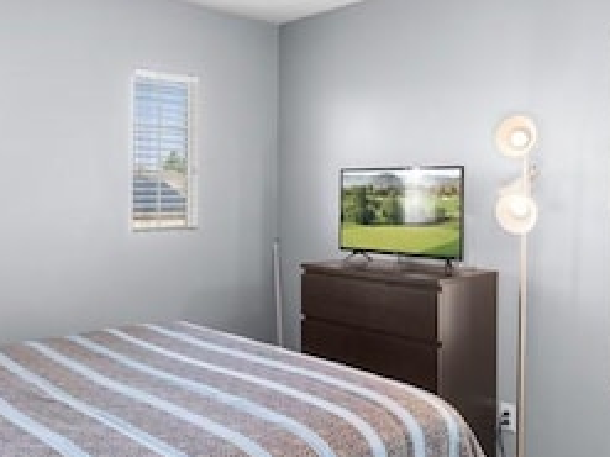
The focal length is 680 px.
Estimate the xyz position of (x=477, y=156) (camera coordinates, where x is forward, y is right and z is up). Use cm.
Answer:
(366, 91, 39)

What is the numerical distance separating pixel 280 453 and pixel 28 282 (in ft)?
7.52

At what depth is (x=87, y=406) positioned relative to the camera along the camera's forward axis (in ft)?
7.11

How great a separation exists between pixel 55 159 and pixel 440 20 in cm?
227

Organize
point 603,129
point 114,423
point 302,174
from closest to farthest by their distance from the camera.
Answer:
point 114,423 → point 603,129 → point 302,174

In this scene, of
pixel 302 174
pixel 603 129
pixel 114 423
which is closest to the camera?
pixel 114 423

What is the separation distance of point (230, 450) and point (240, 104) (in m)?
3.13

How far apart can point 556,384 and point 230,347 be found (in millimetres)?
1588

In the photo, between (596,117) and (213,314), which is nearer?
(596,117)

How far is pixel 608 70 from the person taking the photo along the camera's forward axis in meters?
3.14

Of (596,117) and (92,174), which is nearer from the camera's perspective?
(596,117)

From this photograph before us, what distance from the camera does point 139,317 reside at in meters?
4.09

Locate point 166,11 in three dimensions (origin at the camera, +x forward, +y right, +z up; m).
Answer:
(4.13, -0.87, 1.36)

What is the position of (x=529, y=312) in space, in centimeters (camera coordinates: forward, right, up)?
(345, 109, -40)

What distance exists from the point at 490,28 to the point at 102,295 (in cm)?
260

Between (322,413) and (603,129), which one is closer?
(322,413)

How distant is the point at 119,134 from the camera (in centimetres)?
394

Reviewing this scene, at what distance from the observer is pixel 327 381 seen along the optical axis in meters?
2.42

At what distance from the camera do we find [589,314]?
325cm

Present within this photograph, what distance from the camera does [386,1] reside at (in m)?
4.10

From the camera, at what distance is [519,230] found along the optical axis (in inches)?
127

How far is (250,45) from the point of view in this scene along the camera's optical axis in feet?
15.2

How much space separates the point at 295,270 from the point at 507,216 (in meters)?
1.83
